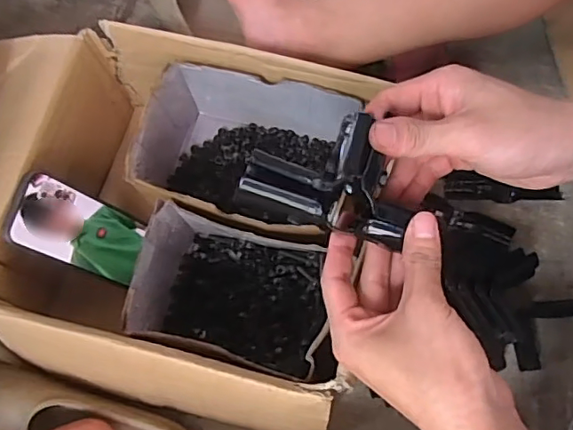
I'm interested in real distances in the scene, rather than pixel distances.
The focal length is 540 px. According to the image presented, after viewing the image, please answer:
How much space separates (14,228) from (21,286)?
2.48 inches

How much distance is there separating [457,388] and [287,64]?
358mm

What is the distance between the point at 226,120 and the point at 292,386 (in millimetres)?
340

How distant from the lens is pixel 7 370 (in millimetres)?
520

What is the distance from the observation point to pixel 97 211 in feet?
1.76

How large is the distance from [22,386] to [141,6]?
0.49m

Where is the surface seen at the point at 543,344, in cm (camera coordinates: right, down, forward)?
(26.4, 13.3, 53.9)

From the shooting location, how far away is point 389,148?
31.4 cm

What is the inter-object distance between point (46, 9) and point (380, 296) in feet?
2.09

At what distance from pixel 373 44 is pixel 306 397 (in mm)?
351

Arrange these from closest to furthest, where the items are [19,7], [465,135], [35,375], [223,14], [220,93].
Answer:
[465,135] → [35,375] → [220,93] → [223,14] → [19,7]

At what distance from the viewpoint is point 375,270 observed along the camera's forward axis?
34.3 centimetres

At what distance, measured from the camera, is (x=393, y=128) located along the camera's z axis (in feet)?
1.02

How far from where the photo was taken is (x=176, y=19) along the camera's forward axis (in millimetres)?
635

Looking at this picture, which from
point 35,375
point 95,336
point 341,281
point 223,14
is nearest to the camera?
point 341,281

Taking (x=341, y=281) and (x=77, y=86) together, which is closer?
(x=341, y=281)

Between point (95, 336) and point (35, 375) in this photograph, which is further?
point (35, 375)

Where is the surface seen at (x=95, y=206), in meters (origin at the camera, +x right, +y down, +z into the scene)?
(-0.186, -0.008, 0.533)

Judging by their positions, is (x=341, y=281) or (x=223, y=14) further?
(x=223, y=14)

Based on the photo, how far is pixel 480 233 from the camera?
0.58 metres

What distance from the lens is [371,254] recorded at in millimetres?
345

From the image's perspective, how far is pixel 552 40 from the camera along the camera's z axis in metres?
0.65

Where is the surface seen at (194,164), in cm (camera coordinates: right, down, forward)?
(-10.4, -5.7, 61.3)
